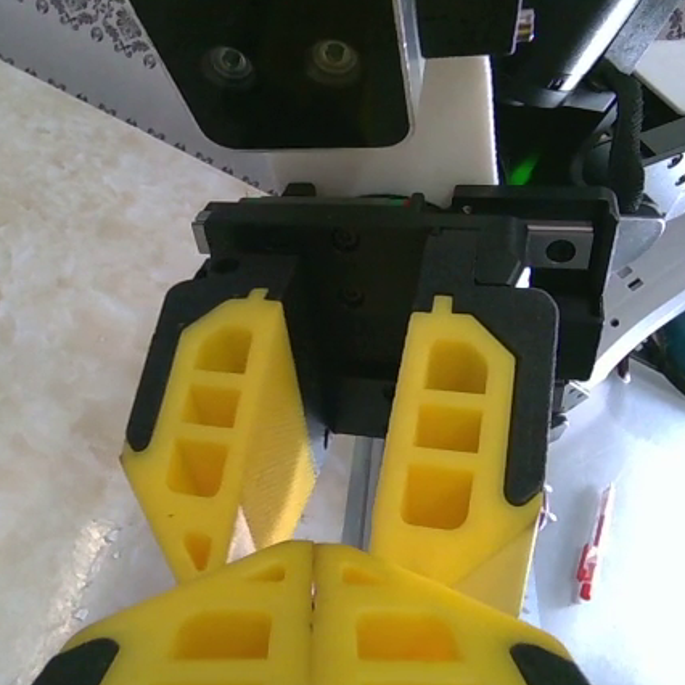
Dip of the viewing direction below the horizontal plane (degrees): 39 deg
